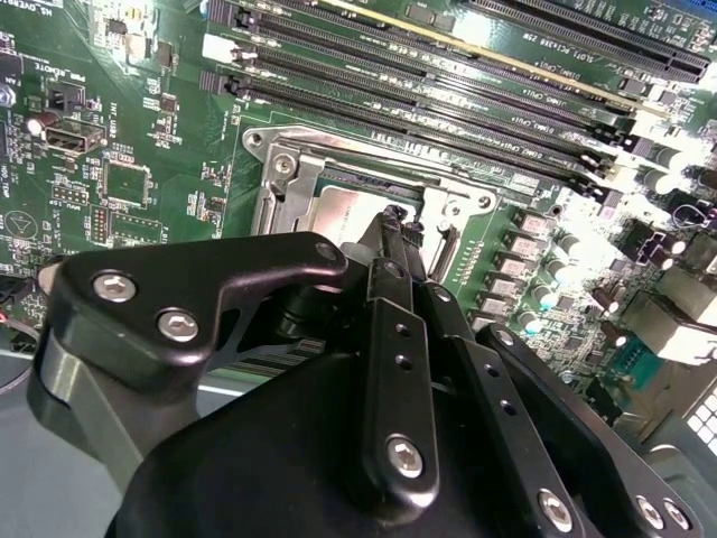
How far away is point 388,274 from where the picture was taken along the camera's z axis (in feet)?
0.39

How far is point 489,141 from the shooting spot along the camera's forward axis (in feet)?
0.55

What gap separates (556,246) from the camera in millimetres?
195

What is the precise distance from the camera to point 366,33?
14.9 cm

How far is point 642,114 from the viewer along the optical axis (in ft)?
0.49

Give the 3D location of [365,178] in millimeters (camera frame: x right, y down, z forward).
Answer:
(3, -34, 171)

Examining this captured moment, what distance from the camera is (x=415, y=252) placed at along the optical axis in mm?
147

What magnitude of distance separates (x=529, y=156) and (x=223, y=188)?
12.0 centimetres

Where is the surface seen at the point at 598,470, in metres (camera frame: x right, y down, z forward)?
(0.048, 0.040, 0.087)

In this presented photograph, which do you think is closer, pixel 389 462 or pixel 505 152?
pixel 389 462

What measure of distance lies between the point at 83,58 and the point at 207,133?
46 mm

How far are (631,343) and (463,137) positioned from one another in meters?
0.14

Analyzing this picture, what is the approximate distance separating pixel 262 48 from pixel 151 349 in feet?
0.39

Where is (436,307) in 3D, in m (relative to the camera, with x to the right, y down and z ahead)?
(0.021, 0.011, 0.117)

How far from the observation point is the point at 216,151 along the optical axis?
0.17 m

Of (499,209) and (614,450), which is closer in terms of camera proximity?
(614,450)

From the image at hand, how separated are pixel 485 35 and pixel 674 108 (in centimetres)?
8.1

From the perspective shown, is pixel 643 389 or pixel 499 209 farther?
pixel 643 389

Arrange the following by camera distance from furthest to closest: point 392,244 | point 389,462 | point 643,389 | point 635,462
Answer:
point 643,389, point 392,244, point 635,462, point 389,462

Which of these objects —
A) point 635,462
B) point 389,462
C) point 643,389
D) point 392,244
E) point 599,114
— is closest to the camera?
point 389,462

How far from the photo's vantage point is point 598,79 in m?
0.16

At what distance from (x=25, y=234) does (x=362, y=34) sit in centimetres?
15.5

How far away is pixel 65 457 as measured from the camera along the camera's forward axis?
0.17m
